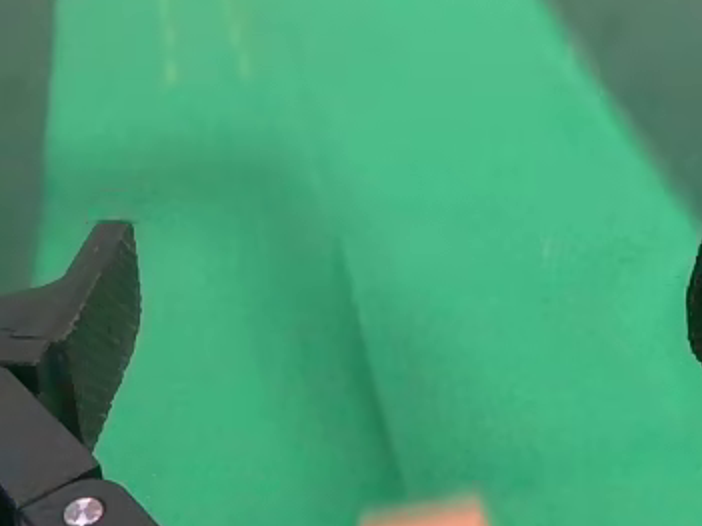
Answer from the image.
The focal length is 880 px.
How far away does pixel (209, 249) sit from the point where this was shot (centimeters)? Round it. Digits only.
Answer: 75
How far away does pixel (311, 329) sit from the point where this was shot (centimeters)? Round it. Digits only.
Answer: 70
How far away does pixel (681, 131) sit from the point where this was shot (centimeters)? Round it. Digits only.
Answer: 180
How far away does pixel (533, 459) sit from the point where this was shot (centimeters)? Round it. Digits only.
Answer: 62
